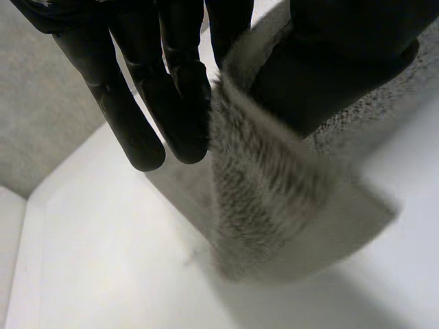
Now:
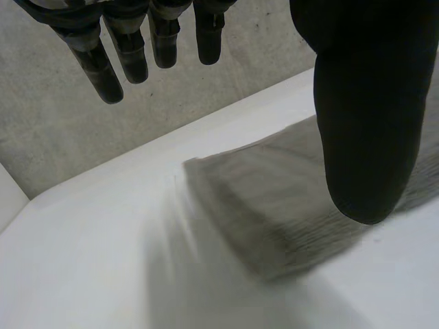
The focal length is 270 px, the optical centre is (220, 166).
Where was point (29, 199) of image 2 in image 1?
[26, 198]
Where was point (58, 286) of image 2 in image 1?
[101, 243]
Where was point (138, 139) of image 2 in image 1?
[102, 115]
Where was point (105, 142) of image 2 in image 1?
[73, 127]
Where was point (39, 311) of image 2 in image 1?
[97, 261]
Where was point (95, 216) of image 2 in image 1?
[100, 190]
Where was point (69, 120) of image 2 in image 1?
[30, 117]
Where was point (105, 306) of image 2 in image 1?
[144, 240]
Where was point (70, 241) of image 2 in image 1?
[90, 214]
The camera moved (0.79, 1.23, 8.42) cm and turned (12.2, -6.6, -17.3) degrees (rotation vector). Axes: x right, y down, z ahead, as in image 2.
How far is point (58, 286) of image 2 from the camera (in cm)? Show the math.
Match in image 1: (101, 243)
Lens distortion: small
Without the rotation = (101, 243) rotated by (-12.2, 6.6, 17.3) degrees = (103, 267)
Shift in x = 103 - 58 = 45 px
Pixels from centre = 103 - 220 = -117 px
Depth = (focal length × move right - pixels from centre × move ahead) / shift = (270 × 0.79 - (-117) × 8.42) / 45 = (213.3 - (-985.14)) / 45 = 1198.44 / 45 = 26.6 cm
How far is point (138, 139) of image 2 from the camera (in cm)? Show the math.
Match in image 1: (102, 115)
Lens distortion: small
Without the rotation = (102, 115) rotated by (-12.2, 6.6, 17.3) degrees = (150, 147)
Shift in x = 150 - 138 = 12 px
Pixels from centre = 150 - 220 = -70 px
Depth = (focal length × move right - pixels from centre × move ahead) / shift = (270 × 0.79 - (-70) × 8.42) / 12 = (213.3 - (-589.4)) / 12 = 802.7 / 12 = 66.9 cm
